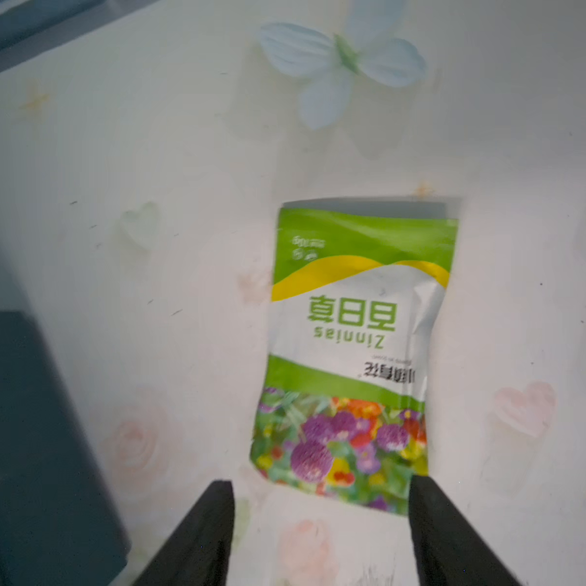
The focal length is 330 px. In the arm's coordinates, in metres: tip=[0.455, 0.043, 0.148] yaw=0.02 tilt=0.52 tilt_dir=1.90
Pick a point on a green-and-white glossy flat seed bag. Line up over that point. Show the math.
Green-and-white glossy flat seed bag: pixel (352, 365)
Going straight down, the gripper lands at: (345, 388)
Error right in the picture ≈ 0.004 m
Error up in the picture ≈ 0.015 m
Picture right, in the arm's axes = (cos(yaw), sin(yaw)) = (cos(0.02), sin(0.02)) = (1.000, 0.020)
Picture up, in the arm's axes = (-sin(yaw), cos(yaw)) = (-0.020, 1.000)
Move = error right × picture right + error up × picture up = 0.004 × (1.000, 0.020) + 0.015 × (-0.020, 1.000) = (0.004, 0.015) m
Goal = tip + move = (0.455, 0.043) + (0.004, 0.015) = (0.459, 0.058) m
Length of the move = √(0.004² + 0.015²) = 0.016 m
Already lined up (within 0.02 m)? 0.016 < 0.02, so yes
